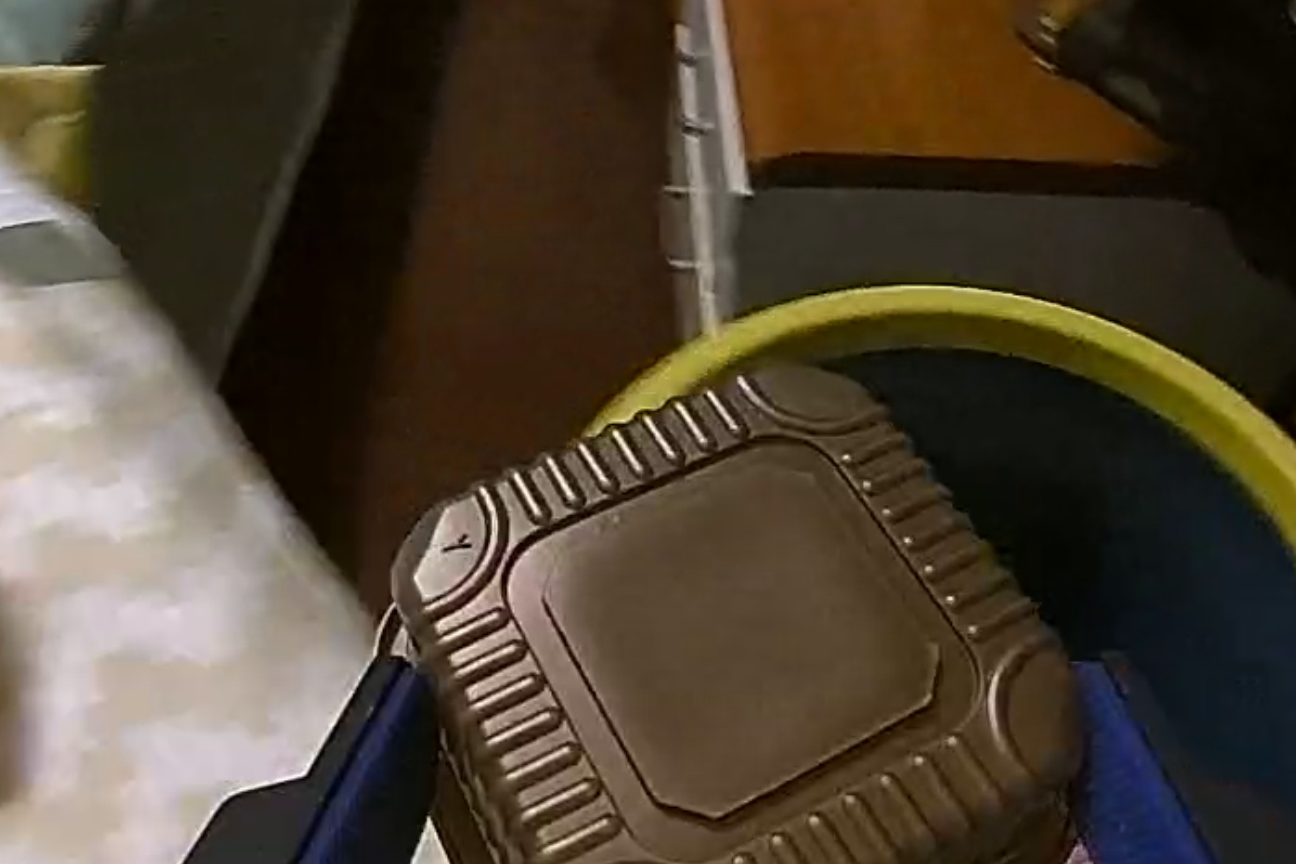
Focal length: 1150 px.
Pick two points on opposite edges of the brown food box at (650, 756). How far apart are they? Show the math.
Physical size ≈ 6.3 cm
Edge pixels: (449, 857), (1009, 577)
Apparent size = √((1009 − 449)² + (857 − 577)²) = 626 px
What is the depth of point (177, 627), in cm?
20.1
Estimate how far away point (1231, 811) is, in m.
0.08
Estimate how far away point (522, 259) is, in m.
1.43
